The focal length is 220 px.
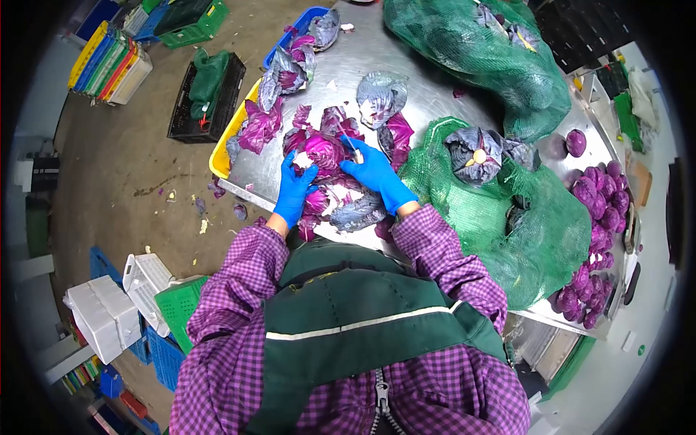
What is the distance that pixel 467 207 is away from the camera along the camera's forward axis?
534mm

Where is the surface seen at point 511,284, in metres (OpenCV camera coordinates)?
(0.405, 0.171, 0.412)

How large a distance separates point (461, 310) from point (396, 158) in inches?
15.57

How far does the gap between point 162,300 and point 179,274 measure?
0.48 m

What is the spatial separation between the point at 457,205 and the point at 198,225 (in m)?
1.52

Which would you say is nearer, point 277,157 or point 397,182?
point 397,182

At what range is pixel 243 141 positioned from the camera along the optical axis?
20.07 inches

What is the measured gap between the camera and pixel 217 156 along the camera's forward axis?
1023 millimetres

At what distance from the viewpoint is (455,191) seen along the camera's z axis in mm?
529

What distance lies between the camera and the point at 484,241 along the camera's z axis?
18.46 inches

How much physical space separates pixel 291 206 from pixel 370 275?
24.5 cm

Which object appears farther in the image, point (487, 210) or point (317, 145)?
point (487, 210)

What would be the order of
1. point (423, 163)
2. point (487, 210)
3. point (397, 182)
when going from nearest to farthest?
1. point (397, 182)
2. point (423, 163)
3. point (487, 210)

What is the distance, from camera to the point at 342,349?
15.9 cm

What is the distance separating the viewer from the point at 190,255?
52.37 inches

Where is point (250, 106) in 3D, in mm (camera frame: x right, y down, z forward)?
(-258, -293, 513)

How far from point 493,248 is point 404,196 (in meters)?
0.29

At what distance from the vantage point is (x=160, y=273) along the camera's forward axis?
1.24 meters

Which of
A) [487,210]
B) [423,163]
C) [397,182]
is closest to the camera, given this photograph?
[397,182]

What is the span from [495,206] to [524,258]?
174 millimetres

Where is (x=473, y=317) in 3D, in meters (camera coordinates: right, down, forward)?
(0.134, 0.107, 0.186)

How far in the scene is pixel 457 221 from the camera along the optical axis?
0.53 m
